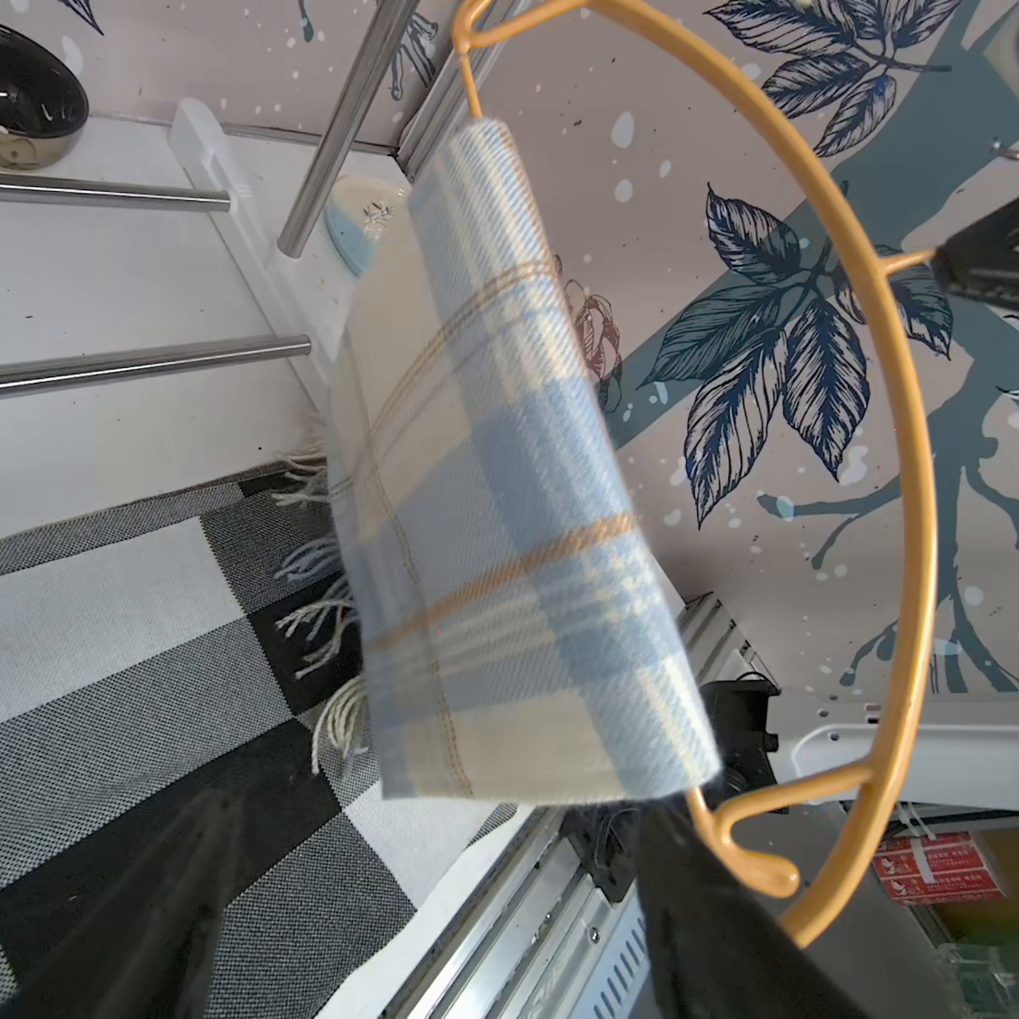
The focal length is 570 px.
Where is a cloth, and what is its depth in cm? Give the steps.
Pixel: (525, 660)
Opposite edges: (377, 250), (561, 801)
Span in the image = √((561 - 377)² + (801 - 250)²) = 581 px
True span ≈ 25.0 cm
Depth = focal length × true span / span in the image = 570 × 25.0 / 581 = 24.5 cm
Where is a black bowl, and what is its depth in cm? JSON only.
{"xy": [3, 97], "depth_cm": 44.8}
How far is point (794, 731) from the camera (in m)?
0.411
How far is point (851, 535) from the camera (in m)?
0.646
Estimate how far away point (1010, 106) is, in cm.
47.8
